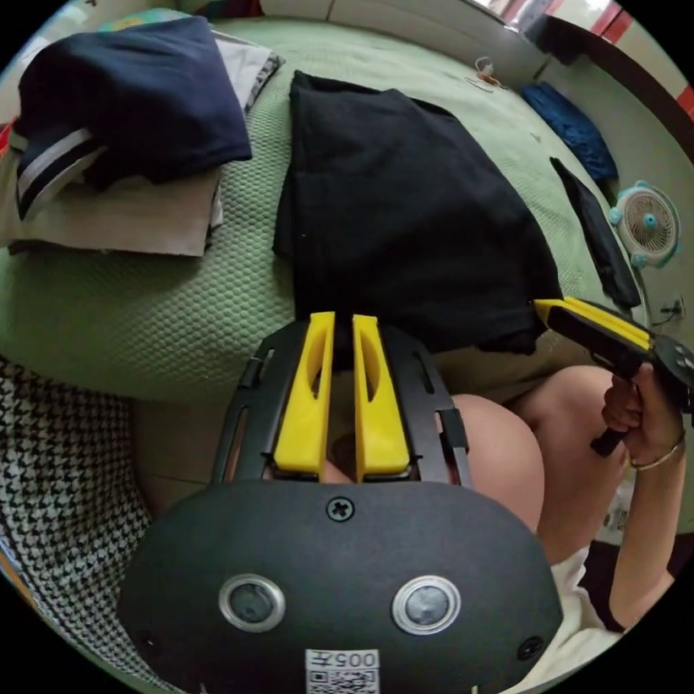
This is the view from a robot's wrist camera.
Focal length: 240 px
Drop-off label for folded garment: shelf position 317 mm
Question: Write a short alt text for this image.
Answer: Folded clothes on a green bedspread, seen from a hand-held gripper with yellow fingers.

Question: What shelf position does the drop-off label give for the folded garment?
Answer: 317 mm

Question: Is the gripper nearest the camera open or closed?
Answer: It is slightly open, with a narrow gap between its fingers.

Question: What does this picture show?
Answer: A fisheye view past a gripper with yellow fingers shows a person sitting by a bed with a green cover, where dark and light clothes are folded and a small fan stands off to the right.

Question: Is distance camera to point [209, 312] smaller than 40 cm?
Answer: yes

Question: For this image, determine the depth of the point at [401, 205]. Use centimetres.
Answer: 19.1 cm

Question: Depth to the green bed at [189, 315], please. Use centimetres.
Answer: 16.9 cm

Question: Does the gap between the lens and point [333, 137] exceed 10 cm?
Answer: yes

